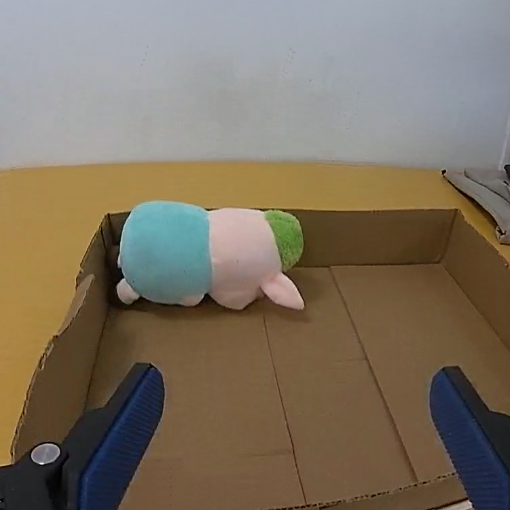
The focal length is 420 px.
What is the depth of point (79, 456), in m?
0.07
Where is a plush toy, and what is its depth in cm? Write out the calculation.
Position in the image: (181, 252)
Edge pixels: (119, 250), (297, 260)
Span in the image = sqrt((297 - 119)^2 + (260 - 250)^2) = 178 px
Actual span ≈ 17.7 cm
Depth = focal length * actual span / span in the image = 420 * 17.7 / 178 = 41.8 cm
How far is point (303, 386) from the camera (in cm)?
35.4
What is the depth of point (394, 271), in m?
0.54
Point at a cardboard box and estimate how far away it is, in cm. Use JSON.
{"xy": [298, 426], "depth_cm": 31.5}
